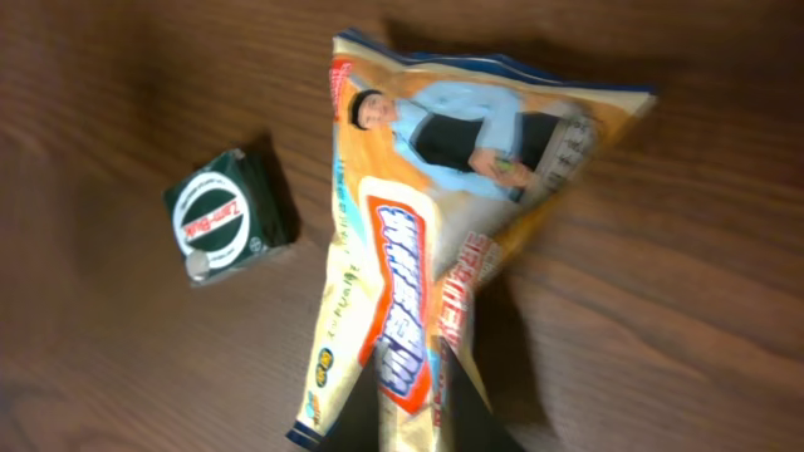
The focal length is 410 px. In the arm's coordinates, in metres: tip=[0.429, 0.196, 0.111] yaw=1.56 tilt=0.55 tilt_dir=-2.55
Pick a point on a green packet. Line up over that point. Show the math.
Green packet: at (230, 227)
Where the gripper would land: (447, 325)
Offset right in the picture ~ -0.134 m
Offset up in the picture ~ 0.035 m
Picture right, in the arm's axes = (cos(yaw), sin(yaw)) = (cos(1.56), sin(1.56)) = (0.011, 1.000)
Picture up, in the arm's axes = (-sin(yaw), cos(yaw)) = (-1.000, 0.011)
Move = offset right * picture right + offset up * picture up = -0.134 * (0.011, 1.000) + 0.035 * (-1.000, 0.011) = (-0.036, -0.134) m
Goal = tip + move = (0.429, 0.196) + (-0.036, -0.134) = (0.393, 0.062) m
Distance to move = sqrt((-0.036)**2 + (-0.134)**2) = 0.139 m
Lined up before the move (within 0.02 m)? 0.139 >= 0.02, so no
